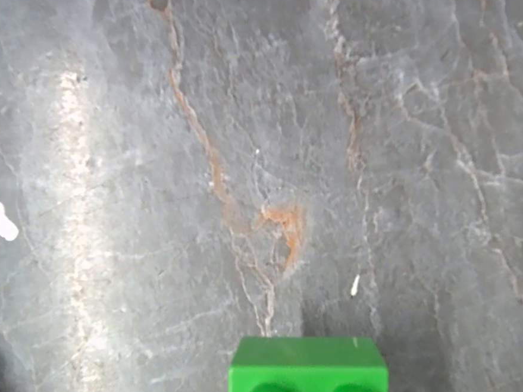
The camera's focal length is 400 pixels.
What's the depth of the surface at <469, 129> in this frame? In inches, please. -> It's roughly 4.4in from the lens.
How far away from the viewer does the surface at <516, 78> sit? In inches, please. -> Close to 4.4in.
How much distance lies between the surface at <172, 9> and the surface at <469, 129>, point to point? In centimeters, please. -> About 9.1cm.
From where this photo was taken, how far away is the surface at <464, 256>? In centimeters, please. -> Roughly 11.1cm from the viewpoint.
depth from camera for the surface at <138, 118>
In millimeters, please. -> The surface at <138, 118> sits about 123mm away.
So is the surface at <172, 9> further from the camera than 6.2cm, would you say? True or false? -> true
